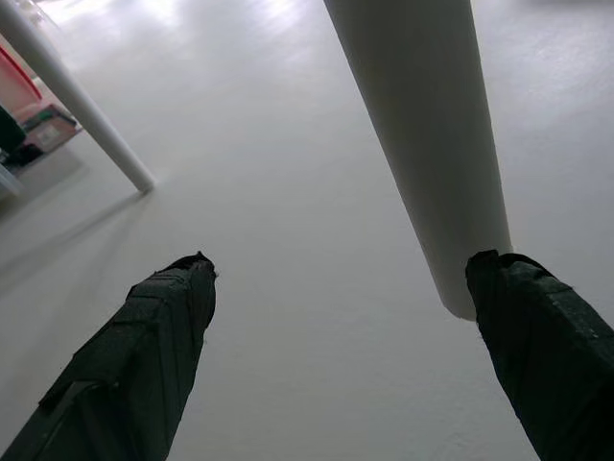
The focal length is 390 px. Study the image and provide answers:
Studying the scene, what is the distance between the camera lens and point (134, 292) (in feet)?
0.267

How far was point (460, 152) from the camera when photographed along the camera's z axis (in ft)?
0.356

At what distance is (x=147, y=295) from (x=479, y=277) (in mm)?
76

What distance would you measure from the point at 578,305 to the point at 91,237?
0.440m

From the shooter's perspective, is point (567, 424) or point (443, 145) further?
point (443, 145)

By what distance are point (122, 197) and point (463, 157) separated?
0.426m

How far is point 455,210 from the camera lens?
0.384 feet

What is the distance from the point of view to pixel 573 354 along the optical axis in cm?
6.7

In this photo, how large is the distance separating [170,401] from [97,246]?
377 millimetres

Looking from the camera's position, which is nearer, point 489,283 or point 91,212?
point 489,283

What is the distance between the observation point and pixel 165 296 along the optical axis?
0.079 metres

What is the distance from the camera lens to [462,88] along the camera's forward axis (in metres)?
0.102

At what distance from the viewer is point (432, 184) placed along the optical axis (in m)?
0.114

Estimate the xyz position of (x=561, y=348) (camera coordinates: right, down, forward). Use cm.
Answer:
(4.5, 2.1, 6.9)

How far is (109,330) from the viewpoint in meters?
0.069

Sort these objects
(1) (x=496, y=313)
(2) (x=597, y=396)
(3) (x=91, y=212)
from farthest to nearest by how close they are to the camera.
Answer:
(3) (x=91, y=212)
(1) (x=496, y=313)
(2) (x=597, y=396)

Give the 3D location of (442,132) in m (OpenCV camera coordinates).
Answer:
(0.036, -0.026, 0.105)

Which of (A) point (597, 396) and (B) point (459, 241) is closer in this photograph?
(A) point (597, 396)

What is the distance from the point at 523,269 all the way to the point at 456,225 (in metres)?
0.037

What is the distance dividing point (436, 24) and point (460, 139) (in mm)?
30

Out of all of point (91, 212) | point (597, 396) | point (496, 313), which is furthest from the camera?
point (91, 212)

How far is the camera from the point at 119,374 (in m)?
0.061

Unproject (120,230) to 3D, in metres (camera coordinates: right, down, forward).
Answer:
(-0.197, 0.004, 0.408)
